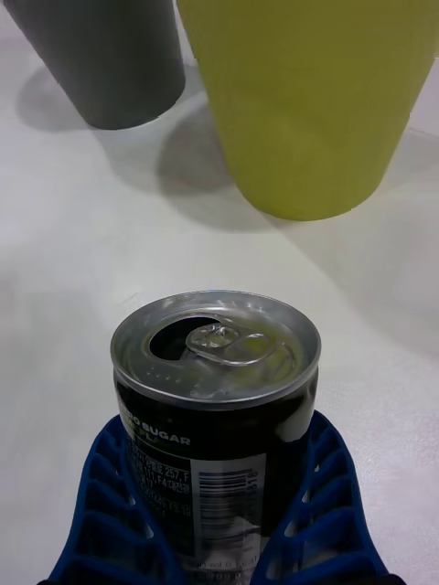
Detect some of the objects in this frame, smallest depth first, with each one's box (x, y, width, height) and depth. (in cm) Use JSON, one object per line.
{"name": "yellow cup", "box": [178, 0, 261, 220], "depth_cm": 22.3}
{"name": "gray cup", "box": [5, 0, 180, 129], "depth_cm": 38.9}

